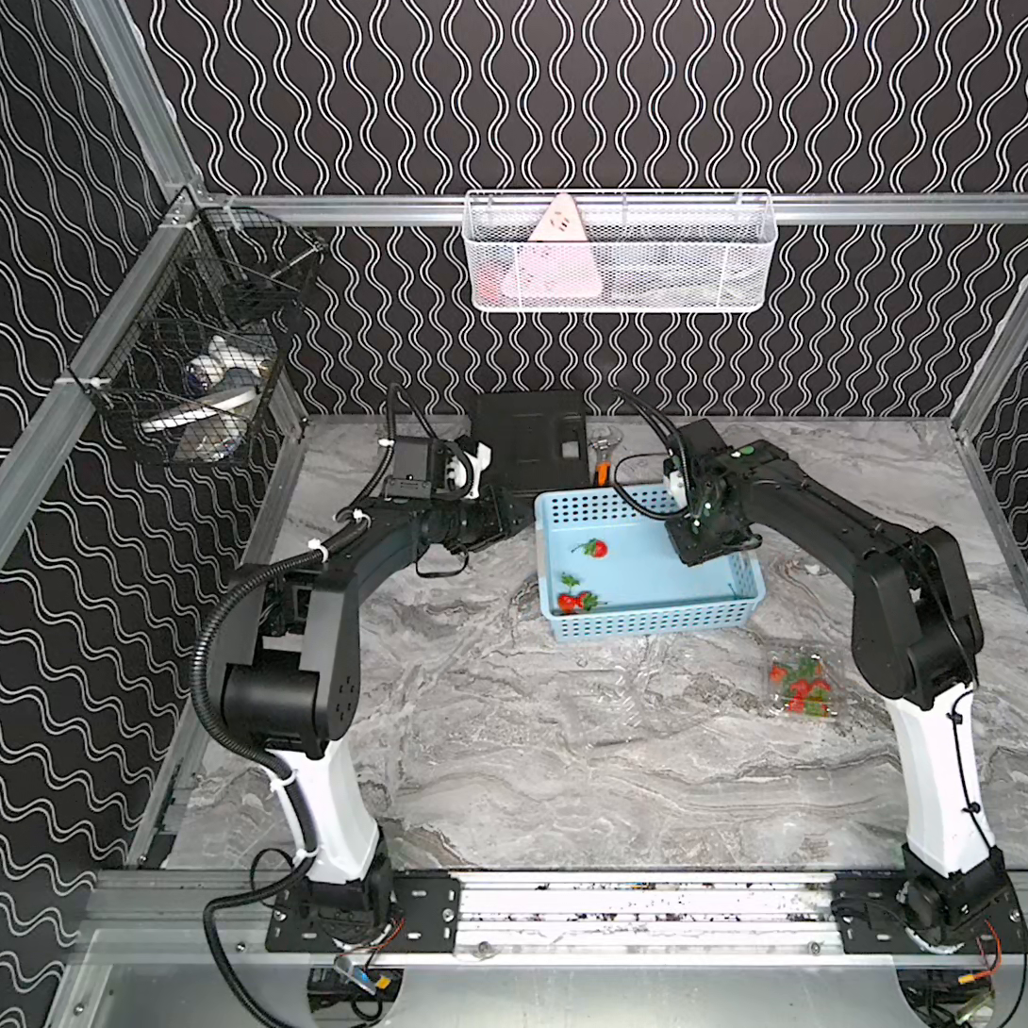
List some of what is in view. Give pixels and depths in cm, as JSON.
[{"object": "white items in mesh basket", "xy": [221, 385], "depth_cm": 87.3}, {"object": "black wire mesh basket", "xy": [190, 374], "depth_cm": 84.9}]
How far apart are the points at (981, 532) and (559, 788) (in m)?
0.739
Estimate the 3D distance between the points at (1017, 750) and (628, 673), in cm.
49.0
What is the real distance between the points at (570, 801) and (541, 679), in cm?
15.8
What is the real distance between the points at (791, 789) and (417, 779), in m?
0.451
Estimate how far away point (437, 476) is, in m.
0.816
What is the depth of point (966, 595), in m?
0.591
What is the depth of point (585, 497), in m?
1.029
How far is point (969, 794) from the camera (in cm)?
62.6
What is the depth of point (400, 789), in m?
0.844
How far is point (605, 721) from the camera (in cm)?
89.6
